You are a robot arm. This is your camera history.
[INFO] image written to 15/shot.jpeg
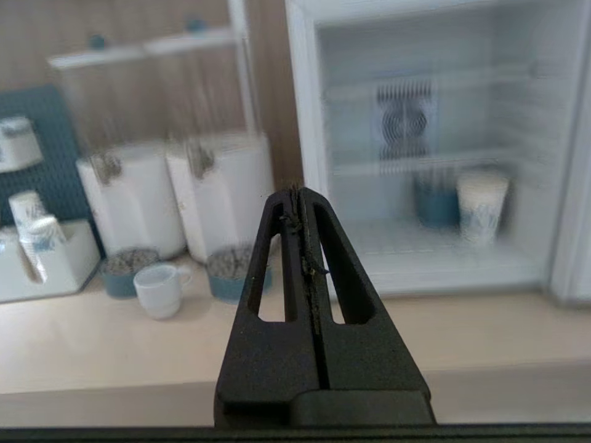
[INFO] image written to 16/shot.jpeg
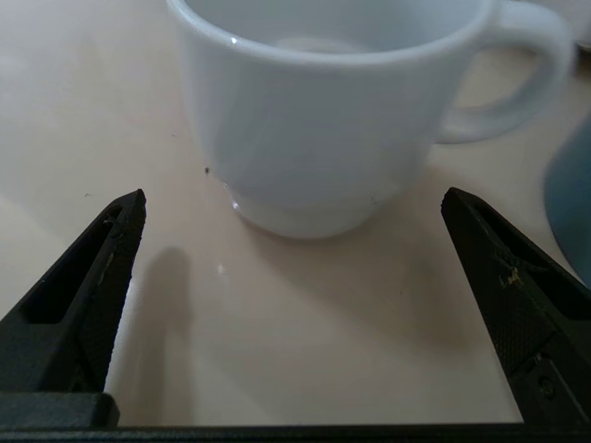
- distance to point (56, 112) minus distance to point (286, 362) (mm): 68
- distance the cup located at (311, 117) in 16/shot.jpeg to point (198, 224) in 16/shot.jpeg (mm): 78
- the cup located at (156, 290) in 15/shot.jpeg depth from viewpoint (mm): 648
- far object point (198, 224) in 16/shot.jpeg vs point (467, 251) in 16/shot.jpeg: point (198, 224) in 16/shot.jpeg
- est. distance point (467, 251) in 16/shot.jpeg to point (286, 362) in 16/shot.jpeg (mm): 61
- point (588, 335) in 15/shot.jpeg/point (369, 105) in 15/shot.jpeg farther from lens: point (369, 105) in 15/shot.jpeg
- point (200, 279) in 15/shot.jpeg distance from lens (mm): 784
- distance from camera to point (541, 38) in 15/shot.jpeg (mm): 576
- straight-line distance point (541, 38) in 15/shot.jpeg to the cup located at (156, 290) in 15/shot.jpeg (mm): 682
